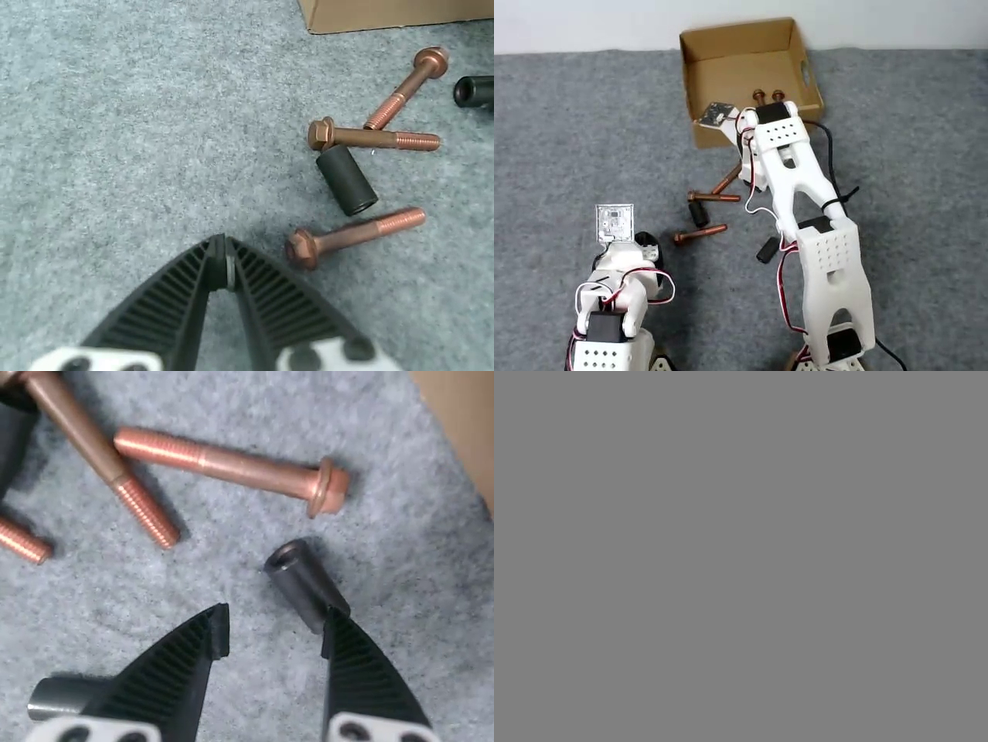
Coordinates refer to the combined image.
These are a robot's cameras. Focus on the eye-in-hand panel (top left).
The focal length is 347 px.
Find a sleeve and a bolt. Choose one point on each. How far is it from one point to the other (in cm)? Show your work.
Sleeve: at (347, 179), depth ≈ 17.6 cm
Bolt: at (355, 232), depth ≈ 17.0 cm
Gap across the image ≈ 2.6 cm
Depth gap = 17.6 - 17.0 = 0.6 cm
Distance = √(gap across the image² + depth gap²) = √(2.6² + 0.6²) = 2.7 cm
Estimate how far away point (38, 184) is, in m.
0.18
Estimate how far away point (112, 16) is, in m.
0.24
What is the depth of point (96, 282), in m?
0.16
